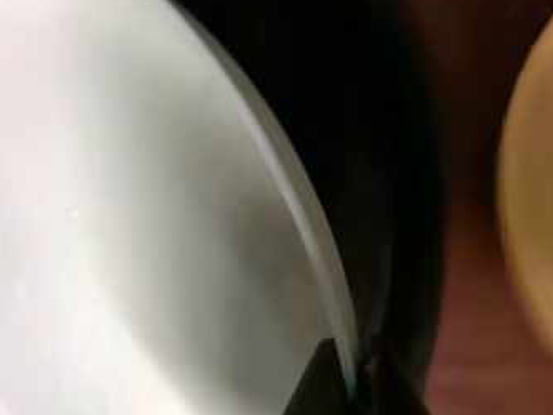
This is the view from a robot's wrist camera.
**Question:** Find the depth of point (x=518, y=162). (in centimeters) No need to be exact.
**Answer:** It's about 20cm away.

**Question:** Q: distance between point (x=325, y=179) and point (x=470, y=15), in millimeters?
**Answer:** 88mm

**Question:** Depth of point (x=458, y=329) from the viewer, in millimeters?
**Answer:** 201mm from the camera.

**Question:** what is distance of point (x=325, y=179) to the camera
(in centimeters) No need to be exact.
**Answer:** Point (x=325, y=179) sits about 20cm away.

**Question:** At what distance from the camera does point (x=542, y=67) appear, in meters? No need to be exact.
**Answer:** The camera is 0.20m from point (x=542, y=67).

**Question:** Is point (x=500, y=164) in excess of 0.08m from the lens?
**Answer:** Yep.

